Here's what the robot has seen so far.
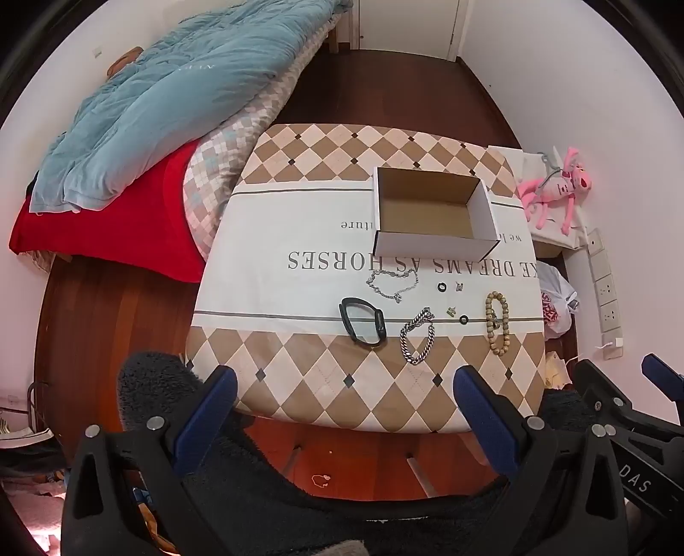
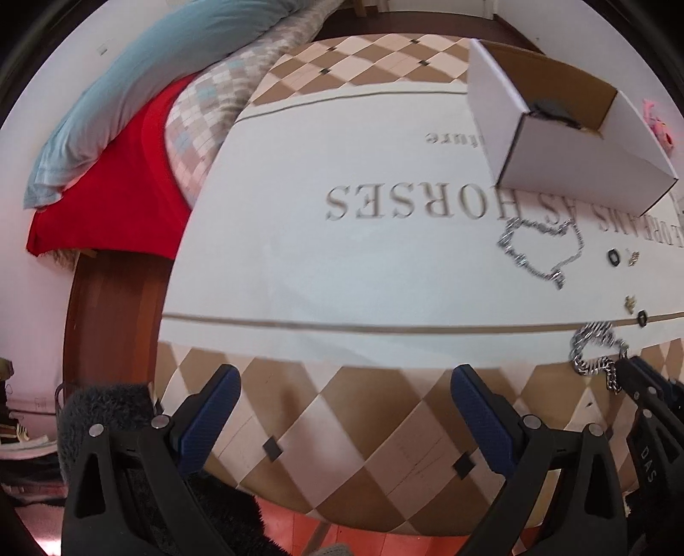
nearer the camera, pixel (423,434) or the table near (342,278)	Pixel (423,434)
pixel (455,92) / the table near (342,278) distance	0.23 m
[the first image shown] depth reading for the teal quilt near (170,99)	0.35 m
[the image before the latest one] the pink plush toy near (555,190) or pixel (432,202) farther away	The pink plush toy near (555,190)
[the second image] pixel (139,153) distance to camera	0.26 m
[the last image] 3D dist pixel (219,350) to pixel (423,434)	0.15 m
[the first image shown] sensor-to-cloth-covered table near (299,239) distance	0.41 m
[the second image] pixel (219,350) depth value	0.17 m
